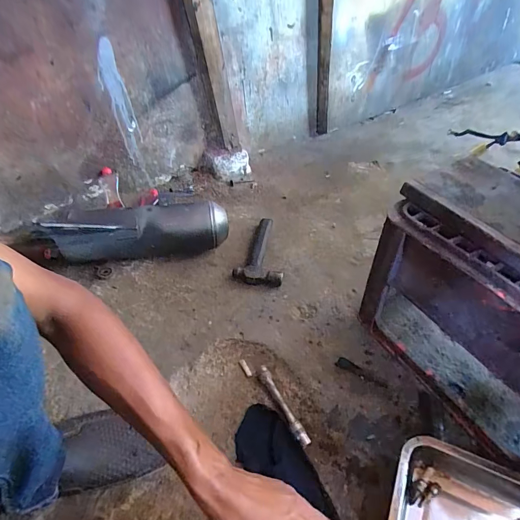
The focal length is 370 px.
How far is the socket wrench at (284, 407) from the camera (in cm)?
62.1
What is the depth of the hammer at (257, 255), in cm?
86.2
